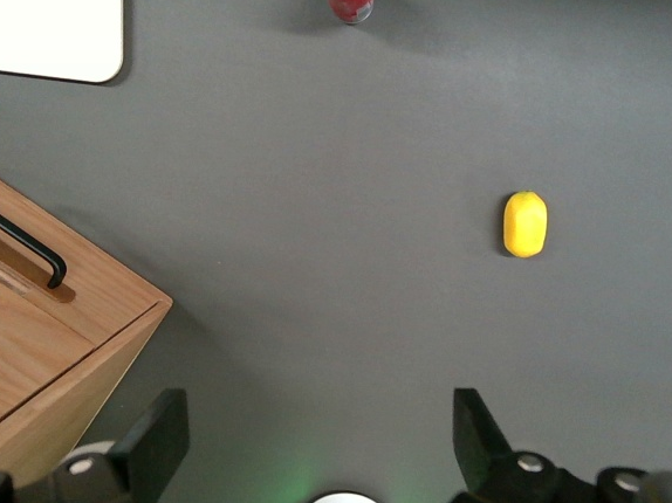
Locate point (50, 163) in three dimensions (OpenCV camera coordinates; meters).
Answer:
(-0.370, -0.115, 0.584)

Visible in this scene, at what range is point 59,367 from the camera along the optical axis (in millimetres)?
408

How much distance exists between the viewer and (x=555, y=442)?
0.65 m

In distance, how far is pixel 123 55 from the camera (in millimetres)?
547

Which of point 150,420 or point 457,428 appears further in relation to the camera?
point 457,428

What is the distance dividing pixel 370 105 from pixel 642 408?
1.867ft

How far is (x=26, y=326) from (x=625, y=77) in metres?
0.70

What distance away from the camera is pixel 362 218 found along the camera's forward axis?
58.3 centimetres

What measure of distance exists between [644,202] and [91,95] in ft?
2.33

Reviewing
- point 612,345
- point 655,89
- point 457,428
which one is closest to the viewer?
point 457,428

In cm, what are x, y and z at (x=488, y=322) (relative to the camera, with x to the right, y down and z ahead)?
(20.7, 9.6, 60.9)

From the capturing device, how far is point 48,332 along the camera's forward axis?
0.43 m

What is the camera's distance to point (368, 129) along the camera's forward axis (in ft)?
1.82

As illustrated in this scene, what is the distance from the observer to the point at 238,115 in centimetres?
55.8

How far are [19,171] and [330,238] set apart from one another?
1.365ft

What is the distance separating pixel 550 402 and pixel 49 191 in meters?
0.74

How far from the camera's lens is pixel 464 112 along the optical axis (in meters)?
0.54

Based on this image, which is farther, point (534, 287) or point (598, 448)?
point (598, 448)

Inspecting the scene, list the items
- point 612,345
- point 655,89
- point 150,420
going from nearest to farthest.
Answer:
1. point 150,420
2. point 655,89
3. point 612,345

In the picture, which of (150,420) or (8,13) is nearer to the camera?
(150,420)

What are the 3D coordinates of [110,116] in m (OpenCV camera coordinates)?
(-0.284, -0.171, 0.566)

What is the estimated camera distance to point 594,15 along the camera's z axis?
1.677 feet

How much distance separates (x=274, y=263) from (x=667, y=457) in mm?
637
